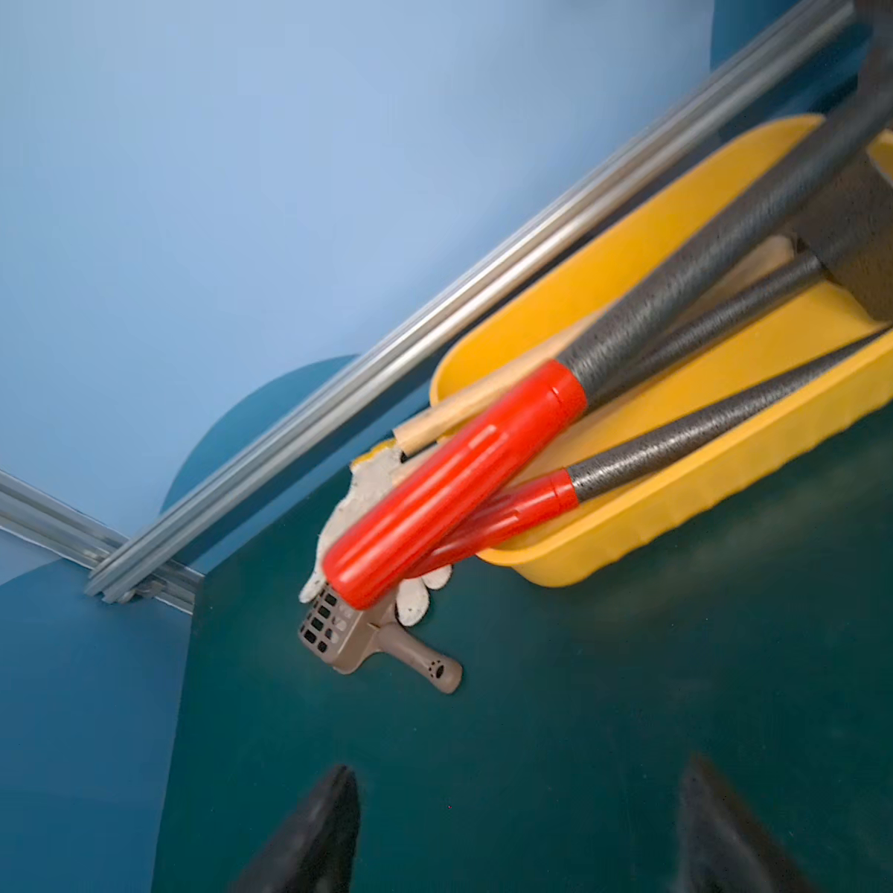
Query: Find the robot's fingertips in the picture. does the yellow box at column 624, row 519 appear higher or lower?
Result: In the picture, the yellow box at column 624, row 519 appears higher than the robot's fingertips.
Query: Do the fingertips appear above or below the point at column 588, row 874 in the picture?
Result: The fingertips appear above the point at column 588, row 874 in the picture.
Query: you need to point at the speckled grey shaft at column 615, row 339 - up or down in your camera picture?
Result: For the fingers to point right at the speckled grey shaft at column 615, row 339, the wrist-cam view says move up.
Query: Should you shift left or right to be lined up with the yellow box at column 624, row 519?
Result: To grasp the yellow box, the jaws have to slide right.
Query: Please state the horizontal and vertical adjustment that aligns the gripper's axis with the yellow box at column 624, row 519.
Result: In the tool frame, pointing the fingers straight at the yellow box at column 624, row 519 calls for a shift of 6.3 cm right and 5.7 cm down.
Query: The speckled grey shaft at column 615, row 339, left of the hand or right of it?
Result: From the hand's current position, the speckled grey shaft at column 615, row 339 is to the right.
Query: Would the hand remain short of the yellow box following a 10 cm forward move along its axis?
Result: Yes
